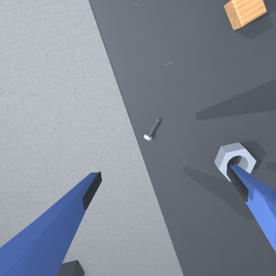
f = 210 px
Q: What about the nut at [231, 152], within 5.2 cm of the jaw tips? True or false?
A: false
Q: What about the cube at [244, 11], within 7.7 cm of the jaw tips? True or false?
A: false
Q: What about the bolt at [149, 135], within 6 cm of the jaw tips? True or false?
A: false
